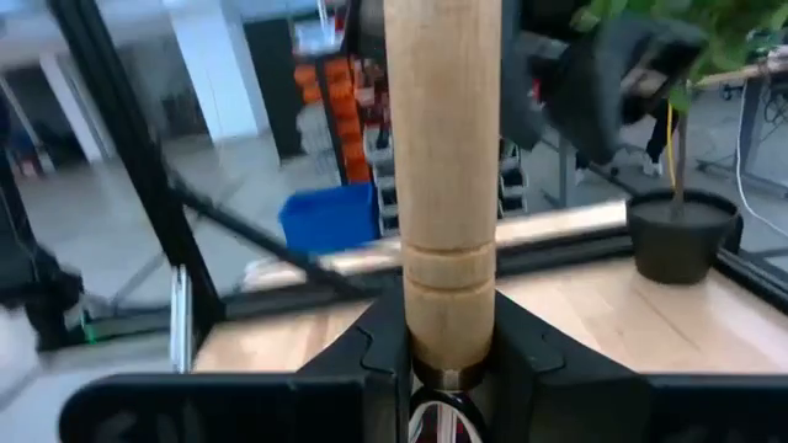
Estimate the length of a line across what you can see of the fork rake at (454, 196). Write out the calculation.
Actual size ~ 1.7 cm
Endpoints: (398, 196), (495, 196)
Size in pixels = 495 - 398 = 97 px
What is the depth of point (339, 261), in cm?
69.9
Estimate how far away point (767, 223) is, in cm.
208.3
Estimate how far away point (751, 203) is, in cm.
230.6
